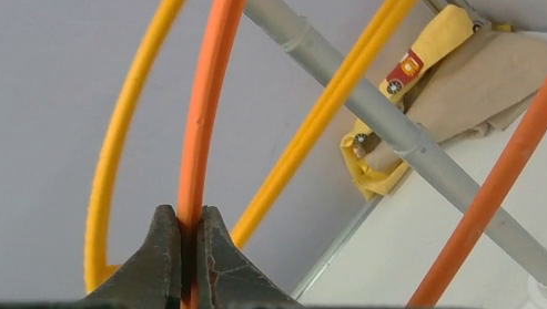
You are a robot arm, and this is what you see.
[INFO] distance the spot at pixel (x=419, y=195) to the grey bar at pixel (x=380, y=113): 37.0 cm
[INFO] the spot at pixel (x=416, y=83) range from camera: 69.9 cm
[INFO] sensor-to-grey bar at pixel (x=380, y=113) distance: 32.7 cm
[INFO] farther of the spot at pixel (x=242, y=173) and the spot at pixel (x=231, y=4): the spot at pixel (x=242, y=173)
